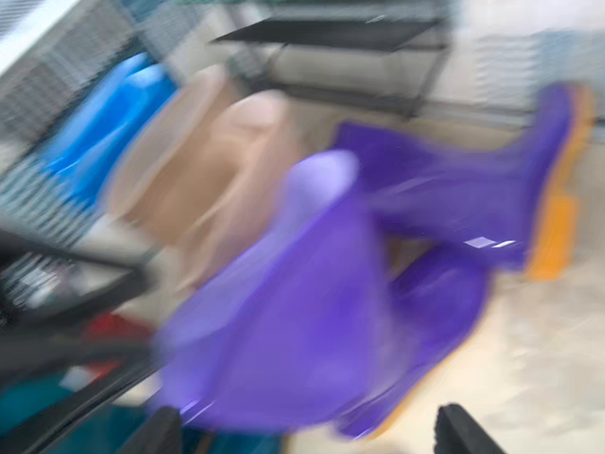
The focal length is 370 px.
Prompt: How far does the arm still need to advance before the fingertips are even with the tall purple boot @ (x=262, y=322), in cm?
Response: ~10 cm

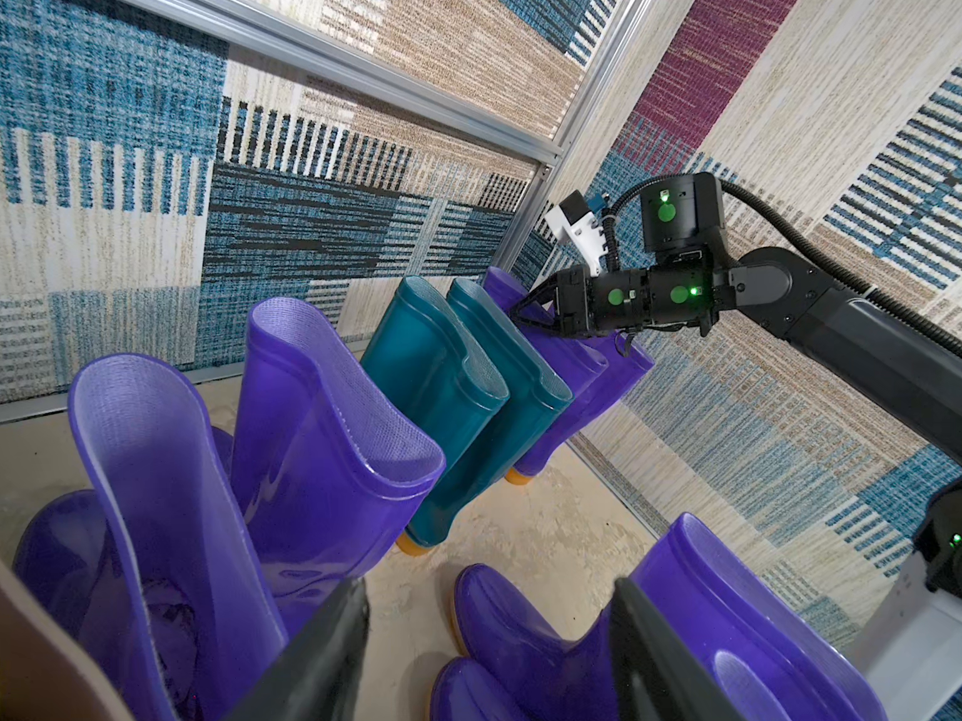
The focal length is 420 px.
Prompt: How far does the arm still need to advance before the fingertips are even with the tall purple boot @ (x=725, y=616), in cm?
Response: ~13 cm

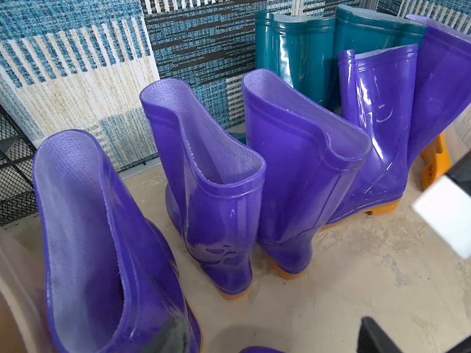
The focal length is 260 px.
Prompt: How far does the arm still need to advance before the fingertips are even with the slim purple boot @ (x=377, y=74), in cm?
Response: ~38 cm

